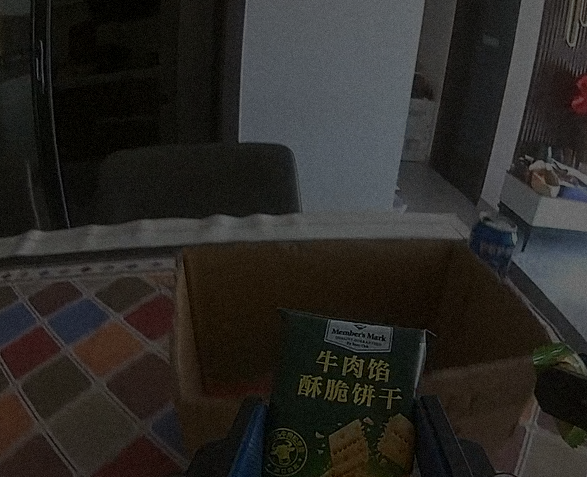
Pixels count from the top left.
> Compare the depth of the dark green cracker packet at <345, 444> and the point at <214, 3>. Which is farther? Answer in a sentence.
Given the dark green cracker packet at <345, 444> and the point at <214, 3>, the farther one from the lens is the point at <214, 3>.
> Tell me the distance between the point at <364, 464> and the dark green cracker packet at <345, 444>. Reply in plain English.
Straight-line distance, the point at <364, 464> to the dark green cracker packet at <345, 444>: 0.8 centimetres.
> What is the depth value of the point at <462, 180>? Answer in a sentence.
The camera sees the point at <462, 180> at a depth of 316.4 centimetres.
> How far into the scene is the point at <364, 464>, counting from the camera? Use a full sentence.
The distance from the camera to the point at <364, 464> comes out to 10.0 centimetres.
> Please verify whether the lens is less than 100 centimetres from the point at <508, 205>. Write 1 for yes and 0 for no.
0
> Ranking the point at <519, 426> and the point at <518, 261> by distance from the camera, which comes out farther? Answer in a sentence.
Between the point at <518, 261> and the point at <519, 426>, the one that lies farther from the camera is the point at <518, 261>.
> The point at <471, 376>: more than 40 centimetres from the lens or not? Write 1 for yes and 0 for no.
0
